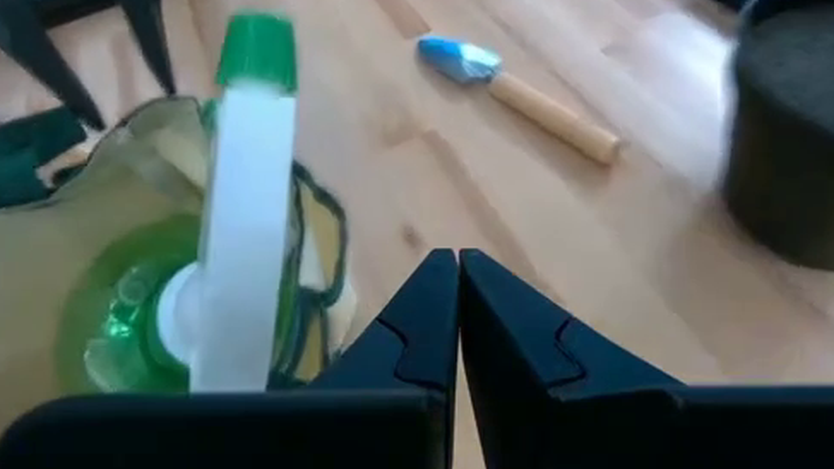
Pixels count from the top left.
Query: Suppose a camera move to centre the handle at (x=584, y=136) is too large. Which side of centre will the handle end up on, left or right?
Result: Left.
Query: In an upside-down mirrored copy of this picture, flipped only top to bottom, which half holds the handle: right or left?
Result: Right.
